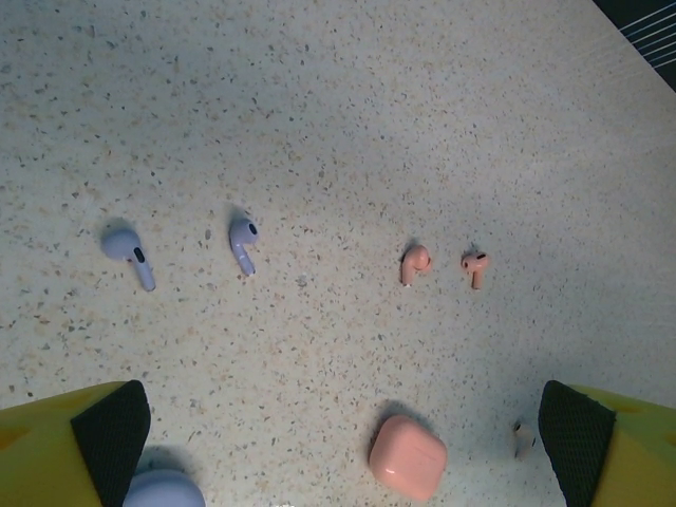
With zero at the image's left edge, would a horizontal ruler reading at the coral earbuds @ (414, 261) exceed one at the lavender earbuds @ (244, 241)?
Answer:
yes
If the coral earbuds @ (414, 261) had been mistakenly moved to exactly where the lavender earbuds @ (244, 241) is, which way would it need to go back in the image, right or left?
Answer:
right
